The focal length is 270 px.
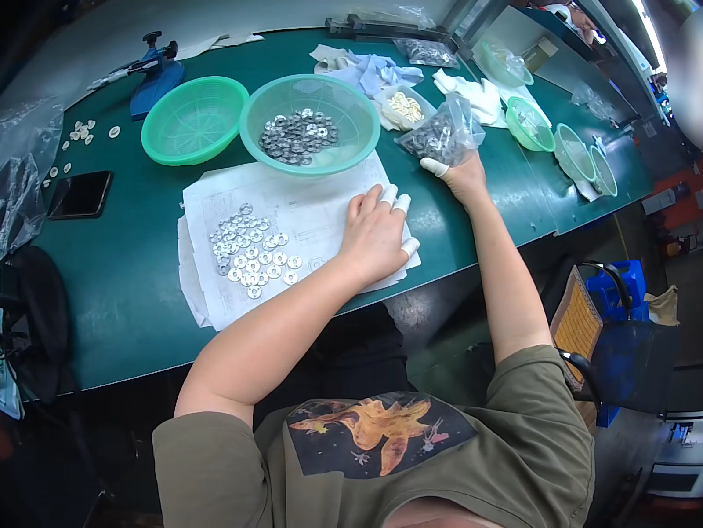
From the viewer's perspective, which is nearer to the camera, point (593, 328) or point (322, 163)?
point (322, 163)

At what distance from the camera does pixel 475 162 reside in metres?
0.373

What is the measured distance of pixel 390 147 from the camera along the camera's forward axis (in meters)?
0.419

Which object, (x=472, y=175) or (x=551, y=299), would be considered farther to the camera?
(x=551, y=299)

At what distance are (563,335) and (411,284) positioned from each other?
88.9 centimetres

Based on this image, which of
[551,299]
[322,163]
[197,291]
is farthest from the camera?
[551,299]

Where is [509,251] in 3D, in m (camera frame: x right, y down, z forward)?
(0.223, -0.019, 0.338)

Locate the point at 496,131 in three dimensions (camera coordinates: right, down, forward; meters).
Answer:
(0.320, -0.300, 0.493)

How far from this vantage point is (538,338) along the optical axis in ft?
0.966

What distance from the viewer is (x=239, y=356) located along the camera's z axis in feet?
0.782

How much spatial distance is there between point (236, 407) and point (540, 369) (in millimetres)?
338

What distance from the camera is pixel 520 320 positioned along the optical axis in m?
0.307

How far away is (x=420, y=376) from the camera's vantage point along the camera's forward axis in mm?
1095

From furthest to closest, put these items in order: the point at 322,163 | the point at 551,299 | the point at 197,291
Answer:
the point at 551,299 → the point at 322,163 → the point at 197,291

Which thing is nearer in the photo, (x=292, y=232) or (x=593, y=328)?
(x=292, y=232)

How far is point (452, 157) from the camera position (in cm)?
38.0

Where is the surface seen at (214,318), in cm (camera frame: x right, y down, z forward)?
(-16.6, 6.4, 29.5)

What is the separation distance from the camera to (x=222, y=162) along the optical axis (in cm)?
33.6

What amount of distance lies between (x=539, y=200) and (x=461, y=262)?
0.954ft

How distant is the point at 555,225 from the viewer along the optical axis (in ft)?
1.566

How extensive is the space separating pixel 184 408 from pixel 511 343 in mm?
394

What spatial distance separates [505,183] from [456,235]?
194mm

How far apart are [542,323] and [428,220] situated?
0.233 metres
